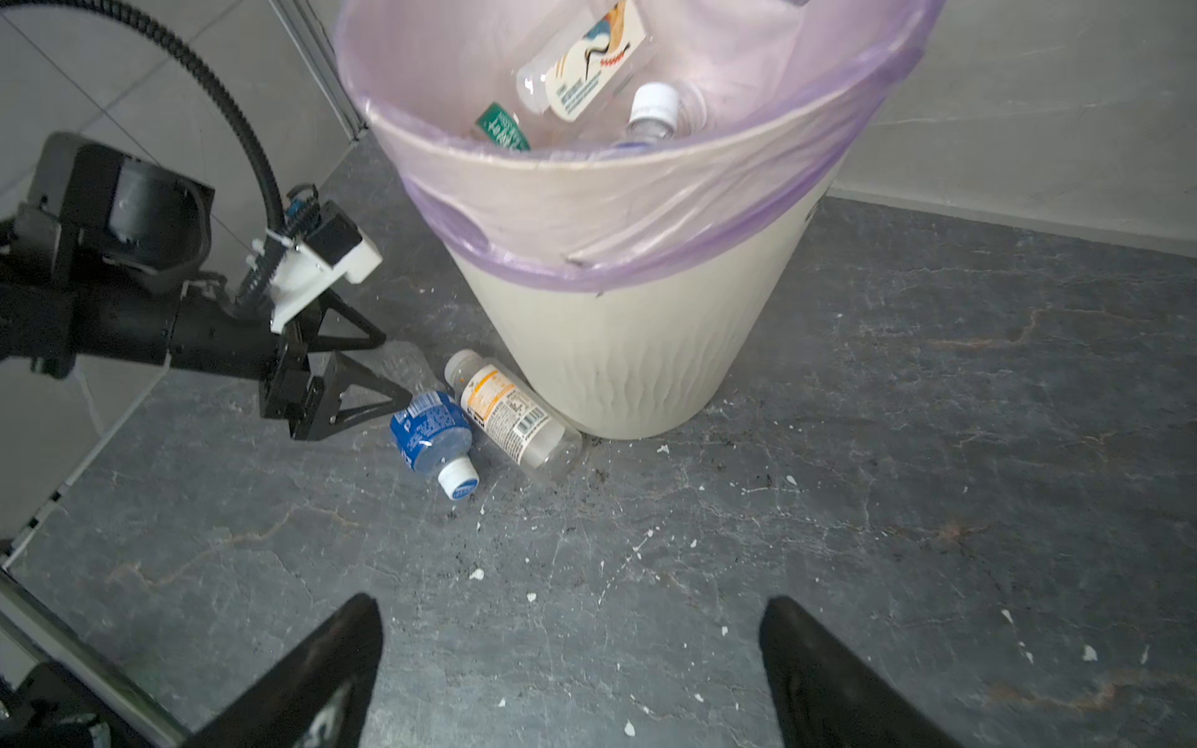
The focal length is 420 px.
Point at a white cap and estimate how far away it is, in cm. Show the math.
Position in the image: (658, 102)
Edges: (633, 100), (679, 107)
Size in pixels = √((679 - 633)² + (107 - 100)²) = 47 px
Actual size ≈ 2.9 cm
Distance = focal length · actual size / size in pixels = 420 · 2.9 / 47 = 25.9 cm
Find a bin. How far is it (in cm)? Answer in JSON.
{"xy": [621, 258], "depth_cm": 17.0}
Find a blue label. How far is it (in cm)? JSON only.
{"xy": [434, 414], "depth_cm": 37.5}
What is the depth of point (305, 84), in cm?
66.7
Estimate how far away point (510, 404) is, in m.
0.373
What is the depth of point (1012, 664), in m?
0.295
